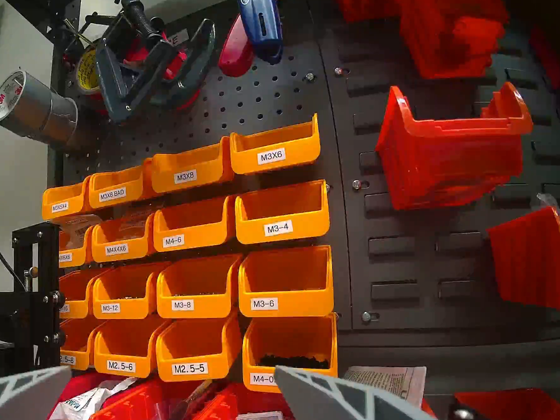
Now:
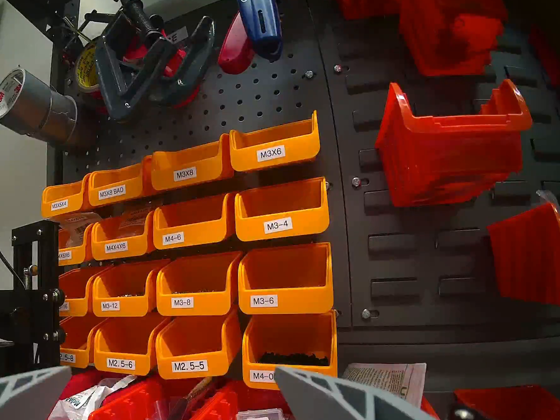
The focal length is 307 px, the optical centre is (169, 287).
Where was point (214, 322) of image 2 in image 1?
[214, 324]
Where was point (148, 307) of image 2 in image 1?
[149, 309]
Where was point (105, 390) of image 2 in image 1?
[105, 392]
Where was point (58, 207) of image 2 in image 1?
[58, 209]
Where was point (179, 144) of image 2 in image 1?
[180, 147]
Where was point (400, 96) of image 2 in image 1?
[400, 99]
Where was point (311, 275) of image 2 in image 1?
[311, 278]
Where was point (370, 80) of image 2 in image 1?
[371, 83]
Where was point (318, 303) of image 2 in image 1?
[318, 306]
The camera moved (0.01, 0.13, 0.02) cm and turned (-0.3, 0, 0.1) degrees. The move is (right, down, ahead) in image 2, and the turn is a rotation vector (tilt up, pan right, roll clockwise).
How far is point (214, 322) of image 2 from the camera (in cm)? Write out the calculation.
In image 1: (214, 324)
Lens distortion: small
With the camera's turn undone = (214, 324) rotated by (0.3, 0, -0.1) degrees = (214, 322)
Disparity in x = 214 - 214 = 0 px, too small to triangulate
Estimated depth ~ 37.8 cm
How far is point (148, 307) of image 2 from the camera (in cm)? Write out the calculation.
In image 1: (149, 309)
Lens distortion: small
With the camera's turn undone = (149, 309) rotated by (0.3, 0, -0.1) degrees = (149, 307)
Disparity in x = 149 - 148 = 1 px, too small to triangulate
Estimated depth ~ 37.1 cm
